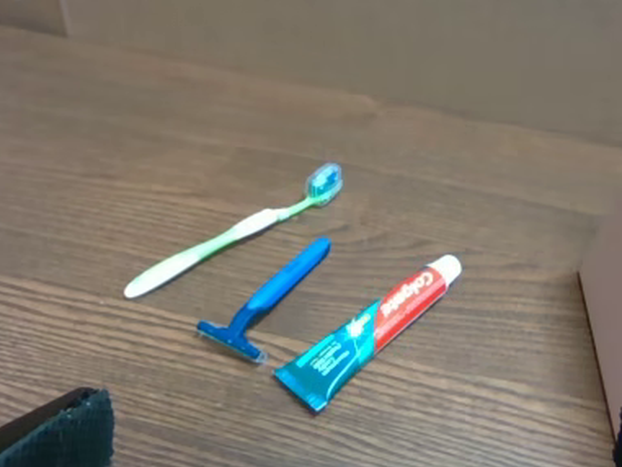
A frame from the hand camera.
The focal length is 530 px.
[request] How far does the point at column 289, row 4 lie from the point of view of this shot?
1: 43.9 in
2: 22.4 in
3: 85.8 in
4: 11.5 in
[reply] 2: 22.4 in
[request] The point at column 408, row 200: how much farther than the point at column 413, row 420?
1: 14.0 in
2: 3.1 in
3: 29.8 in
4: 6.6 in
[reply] 4: 6.6 in
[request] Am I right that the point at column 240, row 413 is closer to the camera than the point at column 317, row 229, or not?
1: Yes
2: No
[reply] 1: Yes
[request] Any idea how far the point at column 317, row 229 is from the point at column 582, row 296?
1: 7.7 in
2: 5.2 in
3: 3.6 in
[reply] 1: 7.7 in
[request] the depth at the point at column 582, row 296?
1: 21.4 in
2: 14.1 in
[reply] 2: 14.1 in
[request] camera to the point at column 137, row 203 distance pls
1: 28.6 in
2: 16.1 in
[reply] 2: 16.1 in
